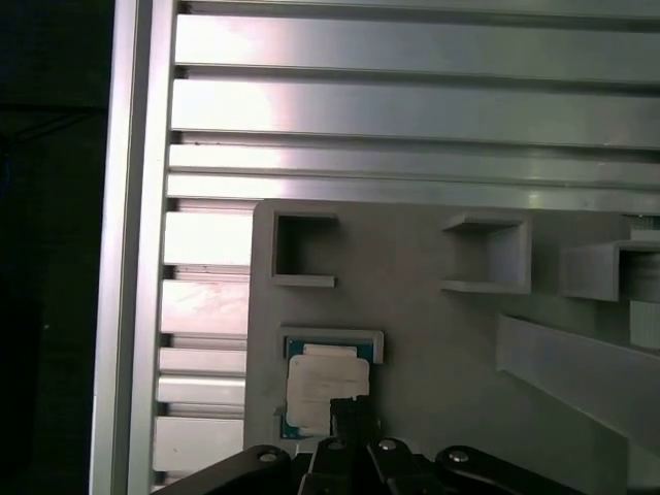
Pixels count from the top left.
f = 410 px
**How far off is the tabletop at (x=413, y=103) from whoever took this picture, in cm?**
24.3 cm or so.

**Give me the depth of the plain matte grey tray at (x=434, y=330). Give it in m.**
0.232 m.

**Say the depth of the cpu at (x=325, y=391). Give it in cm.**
It's 21.5 cm away.

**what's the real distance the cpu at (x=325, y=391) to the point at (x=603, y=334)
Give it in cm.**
I get 16.3 cm.

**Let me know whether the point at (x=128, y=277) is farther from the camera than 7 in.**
yes

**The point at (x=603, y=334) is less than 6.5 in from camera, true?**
no

